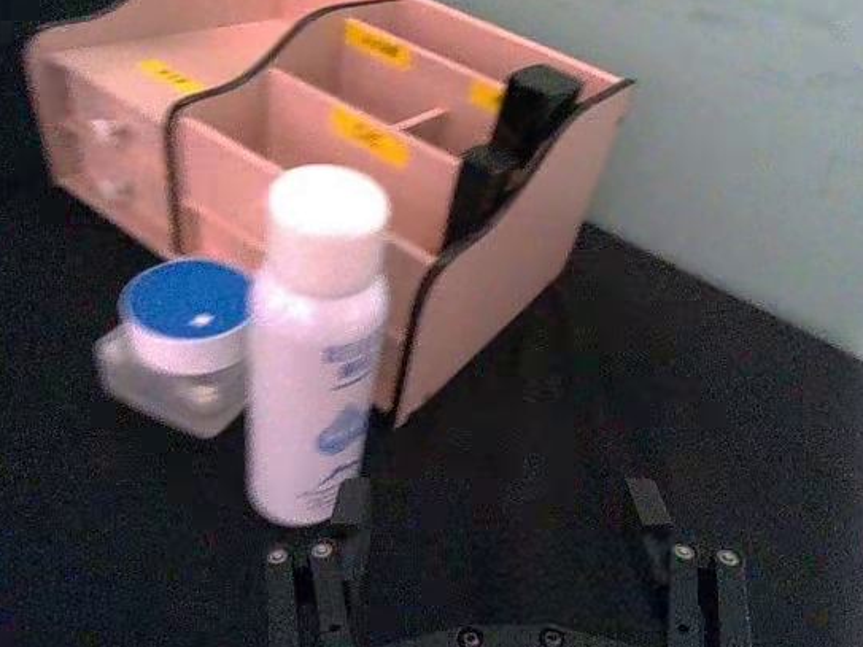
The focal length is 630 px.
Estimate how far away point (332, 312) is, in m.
0.187
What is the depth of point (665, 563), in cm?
13.6
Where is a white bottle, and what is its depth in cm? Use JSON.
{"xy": [318, 296], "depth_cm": 18.4}
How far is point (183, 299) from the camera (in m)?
0.262
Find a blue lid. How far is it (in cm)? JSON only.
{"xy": [191, 299], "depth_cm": 26.3}
